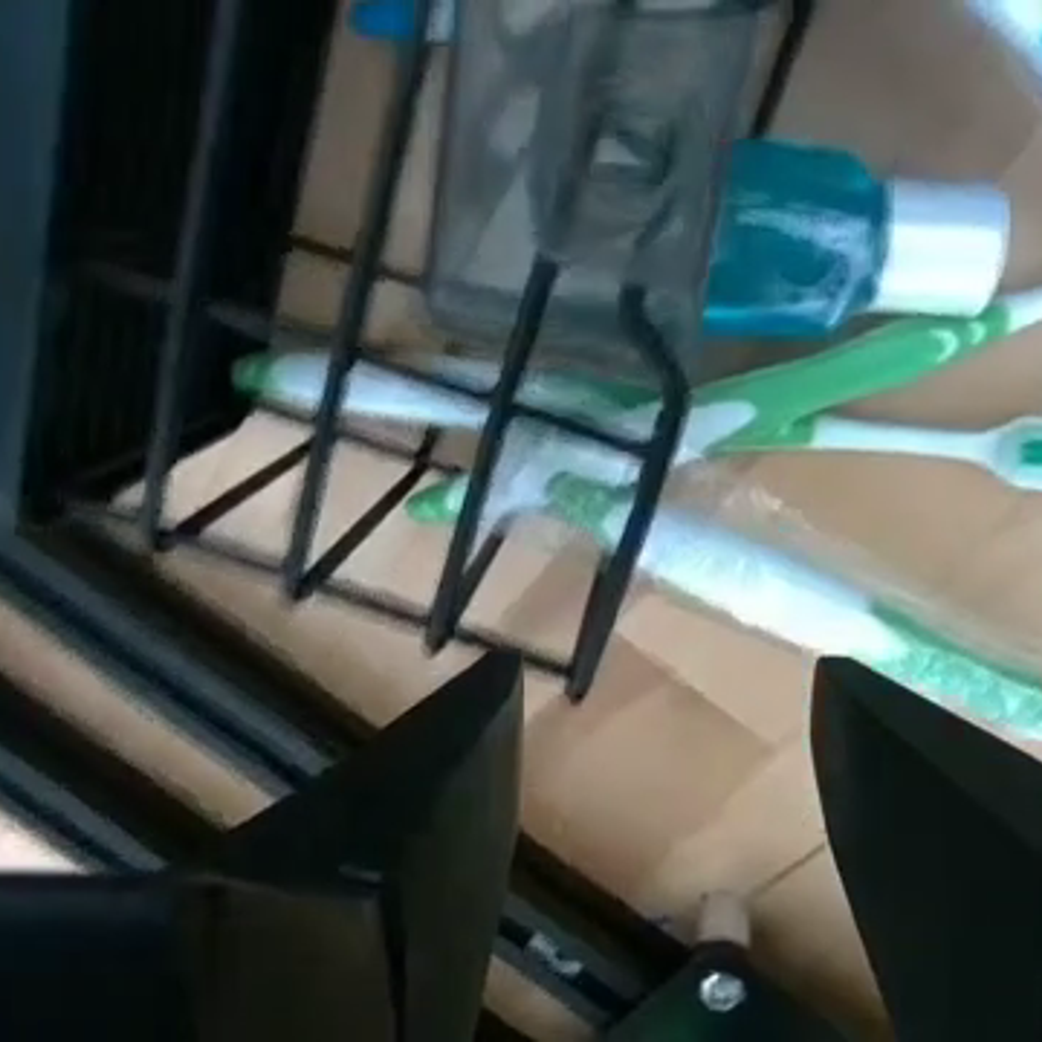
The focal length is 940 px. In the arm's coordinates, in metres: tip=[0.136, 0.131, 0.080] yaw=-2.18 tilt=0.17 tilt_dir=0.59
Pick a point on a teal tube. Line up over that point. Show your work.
Teal tube: pixel (817, 244)
Where the gripper would land: (688, 555)
Offset right in the image ≈ 0.020 m
Offset up in the image ≈ 0.050 m
Image right, in the arm's axes = (cos(yaw), sin(yaw)) = (cos(-2.18), sin(-2.18)) = (-0.572, -0.820)
Image up, in the arm's axes = (-sin(yaw), cos(yaw)) = (0.820, -0.572)
Move = offset right × image right + offset up × image up = 0.020 × (-0.572, -0.820) + 0.050 × (0.820, -0.572) = (0.030, -0.045) m
Target = tip + move = (0.136, 0.131) + (0.030, -0.045) = (0.166, 0.086) m
Distance to move = √(0.030² + (-0.045)²) = 0.054 m
Already lined up (within 0.02 m)? 0.054 ≥ 0.02, so no
